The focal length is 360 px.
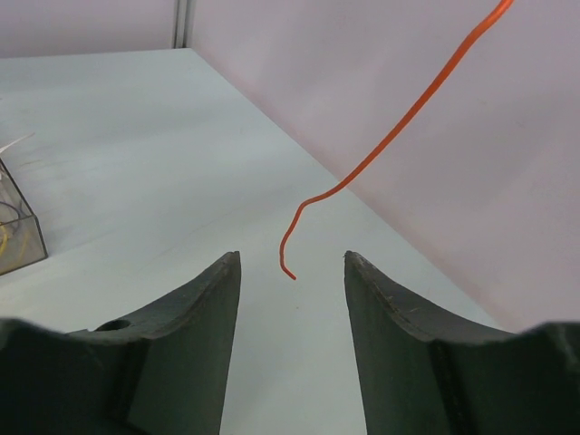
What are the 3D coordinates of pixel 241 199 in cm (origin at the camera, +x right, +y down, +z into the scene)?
(-7.5, -2.8, 50.4)

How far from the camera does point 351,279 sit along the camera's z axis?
12.9 centimetres

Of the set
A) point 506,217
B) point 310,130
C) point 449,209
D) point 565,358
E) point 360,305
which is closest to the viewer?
point 565,358

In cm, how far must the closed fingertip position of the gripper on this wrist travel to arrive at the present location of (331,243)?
35.8

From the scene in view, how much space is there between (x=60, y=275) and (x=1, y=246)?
0.056 meters

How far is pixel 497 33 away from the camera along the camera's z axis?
39.8 cm

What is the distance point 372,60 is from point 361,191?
20.4 centimetres

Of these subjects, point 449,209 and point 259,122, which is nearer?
point 449,209

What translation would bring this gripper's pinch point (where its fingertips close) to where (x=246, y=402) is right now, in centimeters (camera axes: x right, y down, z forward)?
(-4.3, 15.4, 17.9)

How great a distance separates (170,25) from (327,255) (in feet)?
1.986

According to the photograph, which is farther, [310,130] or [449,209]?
[310,130]

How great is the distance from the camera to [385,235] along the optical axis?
0.554m

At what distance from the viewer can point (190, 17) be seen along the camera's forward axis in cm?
73.2

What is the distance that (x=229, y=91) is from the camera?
69.2cm

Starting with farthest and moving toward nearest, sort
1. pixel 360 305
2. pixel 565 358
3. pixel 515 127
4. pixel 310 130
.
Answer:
pixel 310 130
pixel 515 127
pixel 360 305
pixel 565 358

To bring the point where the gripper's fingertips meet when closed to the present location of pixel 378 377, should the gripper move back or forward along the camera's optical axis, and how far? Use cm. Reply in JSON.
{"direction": "back", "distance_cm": 6.0}

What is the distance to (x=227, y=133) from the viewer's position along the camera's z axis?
598mm

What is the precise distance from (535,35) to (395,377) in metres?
0.450

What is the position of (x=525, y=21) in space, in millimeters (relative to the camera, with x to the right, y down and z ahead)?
(249, -214, 378)

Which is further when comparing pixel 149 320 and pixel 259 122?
pixel 259 122

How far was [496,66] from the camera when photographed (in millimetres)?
410

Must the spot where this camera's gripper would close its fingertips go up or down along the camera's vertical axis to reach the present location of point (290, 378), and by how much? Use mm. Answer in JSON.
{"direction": "down", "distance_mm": 144}

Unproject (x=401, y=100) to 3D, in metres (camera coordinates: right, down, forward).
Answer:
(0.151, -0.169, 0.499)

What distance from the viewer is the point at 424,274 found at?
52.3 centimetres

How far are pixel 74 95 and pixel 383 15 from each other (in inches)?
18.54

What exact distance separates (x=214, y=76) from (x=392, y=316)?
0.725 meters

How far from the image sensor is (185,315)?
0.083m
